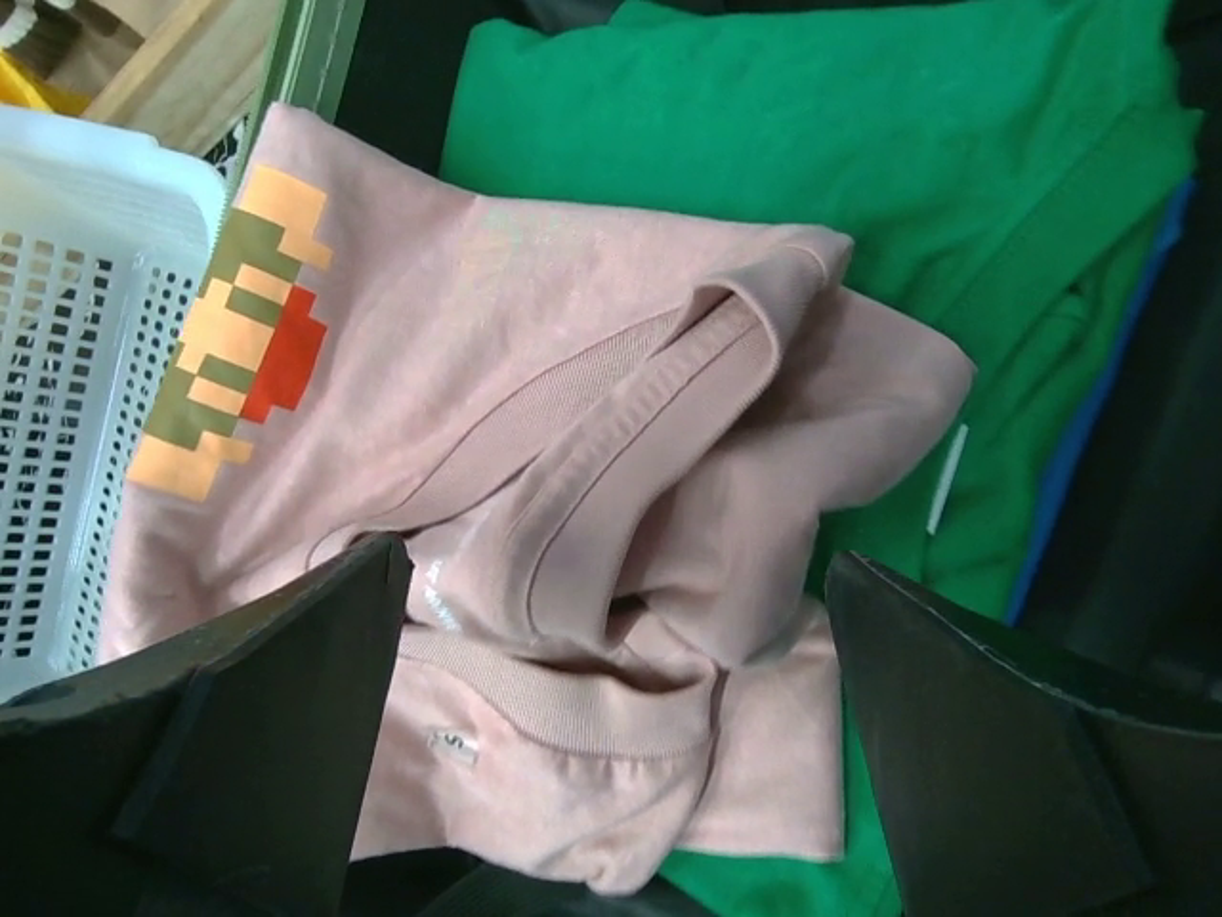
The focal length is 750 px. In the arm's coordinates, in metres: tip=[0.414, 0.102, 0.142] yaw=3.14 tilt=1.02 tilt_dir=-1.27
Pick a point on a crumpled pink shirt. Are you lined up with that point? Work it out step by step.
Crumpled pink shirt: at (478, 383)
Where the gripper would land if lowered vertically: (661, 559)
Offset right in the picture ~ -0.059 m
Offset up in the picture ~ 0.049 m
Picture right, in the arm's axes = (cos(yaw), sin(yaw)) = (cos(3.14), sin(3.14)) = (-1.000, 0.002)
Picture up, in the arm's axes = (-sin(yaw), cos(yaw)) = (-0.002, -1.000)
Move = offset right * picture right + offset up * picture up = -0.059 * (-1.000, 0.002) + 0.049 * (-0.002, -1.000) = (0.059, -0.049) m
Target = tip + move = (0.414, 0.102) + (0.059, -0.049) = (0.473, 0.053) m
Distance to move = sqrt(0.059**2 + (-0.049)**2) = 0.077 m
Lined up (within 0.02 m)? 0.077 >= 0.02, so no
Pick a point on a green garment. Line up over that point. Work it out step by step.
Green garment: at (802, 134)
Where the gripper would land if lowered vertically: (661, 559)
Offset right in the picture ~ 0.028 m
Offset up in the picture ~ 0.115 m
Picture right, in the arm's axes = (cos(yaw), sin(yaw)) = (cos(3.14), sin(3.14)) = (-1.000, 0.002)
Picture up, in the arm's axes = (-sin(yaw), cos(yaw)) = (-0.002, -1.000)
Move = offset right * picture right + offset up * picture up = 0.028 * (-1.000, 0.002) + 0.115 * (-0.002, -1.000) = (-0.028, -0.115) m
Target = tip + move = (0.414, 0.102) + (-0.028, -0.115) = (0.386, -0.013) m
Distance to move = sqrt((-0.028)**2 + (-0.115)**2) = 0.118 m
Lined up before the move (within 0.02 m)? 0.118 >= 0.02, so no
